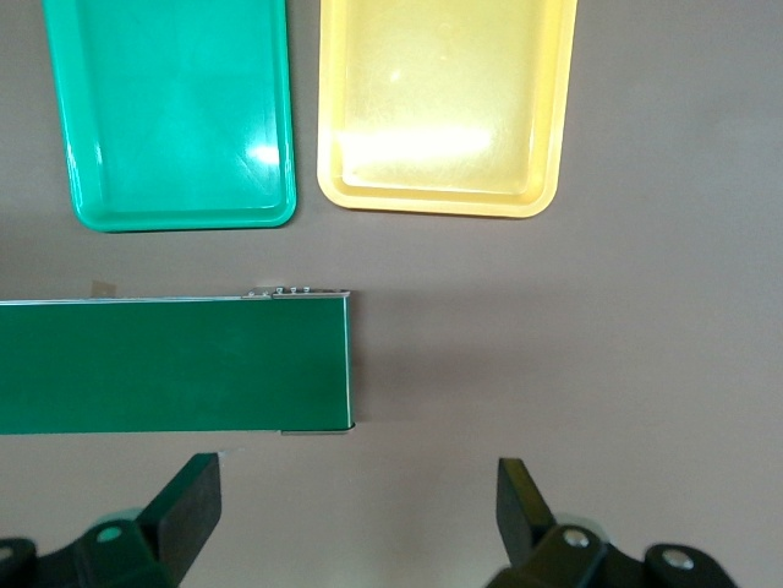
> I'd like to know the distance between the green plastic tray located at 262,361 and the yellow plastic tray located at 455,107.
about 356 mm
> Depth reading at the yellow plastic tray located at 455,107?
about 533 mm
